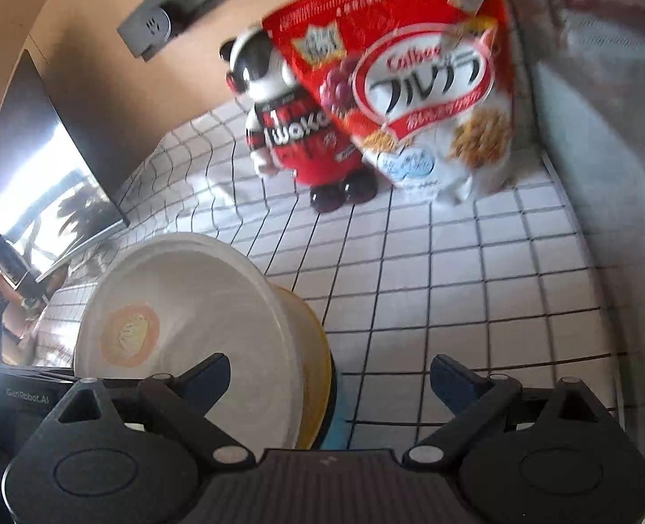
How far does the camera sit from point (x=471, y=248)? 11.1 inches
Taking 20 inches as the threshold, is point (x=312, y=258) beyond it from the camera? no
Estimate depth: point (x=598, y=155). 6.2 inches
Please identify which of point (x=590, y=133) and point (x=315, y=61) is nearest the camera. point (x=590, y=133)
Point (x=407, y=445) from point (x=598, y=155), distance? 9.4 inches
For this image, is the camera closer to point (x=375, y=145) or not, when compared with point (x=407, y=445)? no
